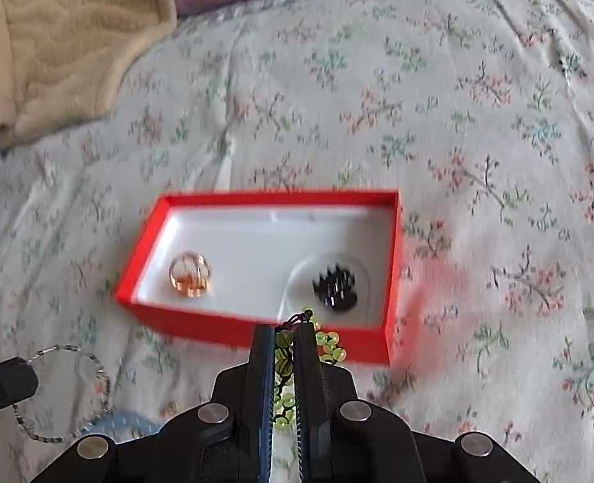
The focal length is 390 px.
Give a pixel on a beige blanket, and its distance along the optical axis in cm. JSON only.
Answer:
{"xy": [42, 21], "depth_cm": 58.5}

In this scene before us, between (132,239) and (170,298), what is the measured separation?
0.392 feet

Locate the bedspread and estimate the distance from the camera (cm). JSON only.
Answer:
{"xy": [582, 188], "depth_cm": 24.1}

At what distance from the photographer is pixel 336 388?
0.091 m

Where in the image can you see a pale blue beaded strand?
(105, 388)

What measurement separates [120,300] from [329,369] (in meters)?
0.191

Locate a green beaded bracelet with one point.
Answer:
(329, 346)

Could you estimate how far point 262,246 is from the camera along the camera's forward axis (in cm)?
26.2

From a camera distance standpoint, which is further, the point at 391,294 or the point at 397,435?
the point at 391,294

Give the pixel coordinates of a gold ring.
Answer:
[189,274]

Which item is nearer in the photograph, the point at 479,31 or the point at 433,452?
the point at 433,452

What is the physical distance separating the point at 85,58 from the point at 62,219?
1.093ft

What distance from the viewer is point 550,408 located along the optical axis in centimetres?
17.3

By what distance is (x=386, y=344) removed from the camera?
198mm

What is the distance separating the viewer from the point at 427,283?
25.0cm

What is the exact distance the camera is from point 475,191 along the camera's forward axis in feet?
0.885

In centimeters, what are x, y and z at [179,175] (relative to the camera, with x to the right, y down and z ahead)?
(-11.7, -6.5, 37.1)

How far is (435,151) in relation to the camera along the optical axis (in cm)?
29.8

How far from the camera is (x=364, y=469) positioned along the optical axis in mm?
66

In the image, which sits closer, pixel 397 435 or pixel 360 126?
pixel 397 435

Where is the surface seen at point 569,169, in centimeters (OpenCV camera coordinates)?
(21.7, -5.6, 25.2)

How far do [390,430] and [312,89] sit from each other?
357 mm
